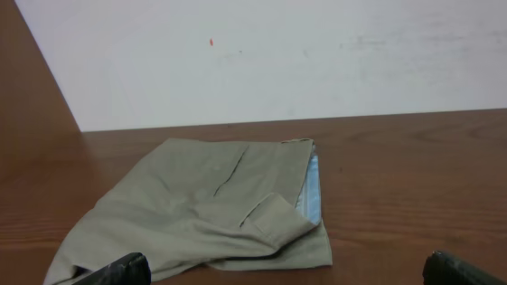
Input: Need to know: does aligning with the fabric near (198, 209) require a leftward move of the jaws?
Output: yes
Input: If the gripper moves 100 millimetres in the direction it points, is it still short of the fabric near (198, 209), or not?
Output: yes
